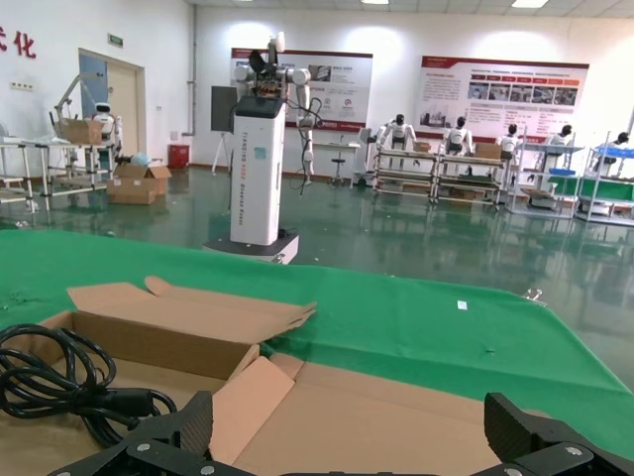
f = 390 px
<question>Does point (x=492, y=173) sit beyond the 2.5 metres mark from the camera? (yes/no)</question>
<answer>yes</answer>
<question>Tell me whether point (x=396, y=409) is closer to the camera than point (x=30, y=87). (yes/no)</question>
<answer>yes</answer>
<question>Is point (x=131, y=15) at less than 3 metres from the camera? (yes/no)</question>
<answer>no</answer>
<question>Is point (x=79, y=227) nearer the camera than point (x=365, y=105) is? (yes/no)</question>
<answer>yes</answer>
